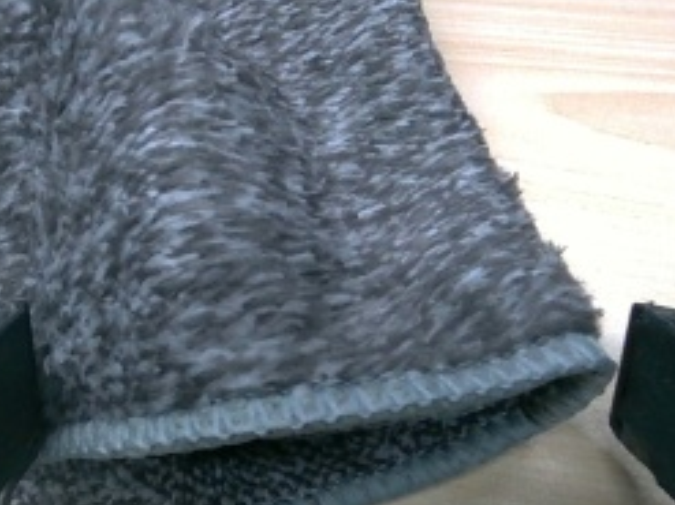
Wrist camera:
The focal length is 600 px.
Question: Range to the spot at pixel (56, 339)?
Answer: About 0.069 meters from the camera.

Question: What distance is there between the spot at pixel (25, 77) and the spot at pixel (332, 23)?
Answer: Around 0.064 meters, point to point.

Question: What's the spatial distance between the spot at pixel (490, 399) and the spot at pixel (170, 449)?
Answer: The distance is about 0.038 meters.

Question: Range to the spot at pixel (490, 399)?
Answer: Depth: 0.074 meters.

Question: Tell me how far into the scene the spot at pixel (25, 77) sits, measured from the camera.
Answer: Approximately 0.082 meters.

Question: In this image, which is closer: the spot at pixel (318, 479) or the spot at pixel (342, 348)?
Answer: Pretty sure it's the spot at pixel (342, 348).

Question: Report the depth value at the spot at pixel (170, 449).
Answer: Looks like 0.064 meters.

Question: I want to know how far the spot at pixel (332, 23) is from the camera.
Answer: 0.124 meters or so.

